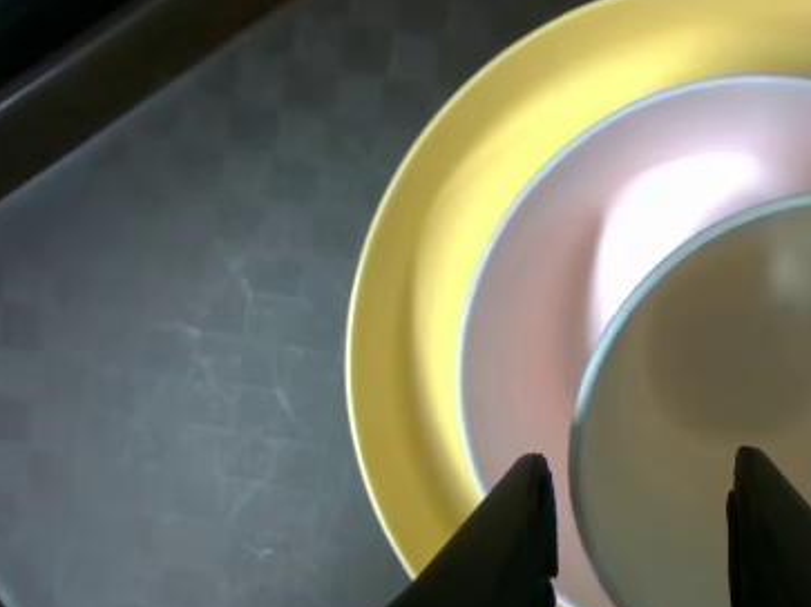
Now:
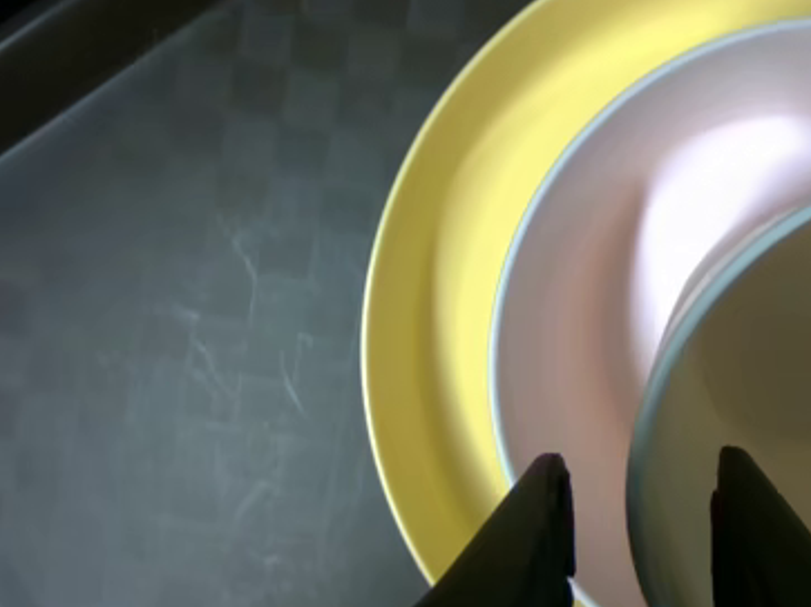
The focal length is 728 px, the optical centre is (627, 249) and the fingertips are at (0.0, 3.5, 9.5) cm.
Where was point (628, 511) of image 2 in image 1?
[572, 499]
